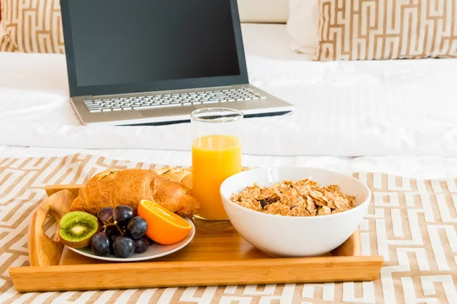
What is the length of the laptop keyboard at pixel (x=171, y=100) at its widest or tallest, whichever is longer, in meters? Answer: about 0.329 meters
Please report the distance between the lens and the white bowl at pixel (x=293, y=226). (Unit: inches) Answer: about 45.8 inches
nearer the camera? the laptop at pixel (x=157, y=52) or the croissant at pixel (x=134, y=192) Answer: the croissant
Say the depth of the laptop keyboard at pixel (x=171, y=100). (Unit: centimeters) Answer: about 191.0 centimeters
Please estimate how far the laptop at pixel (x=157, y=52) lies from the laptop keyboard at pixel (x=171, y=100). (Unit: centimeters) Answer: about 20.5 centimeters
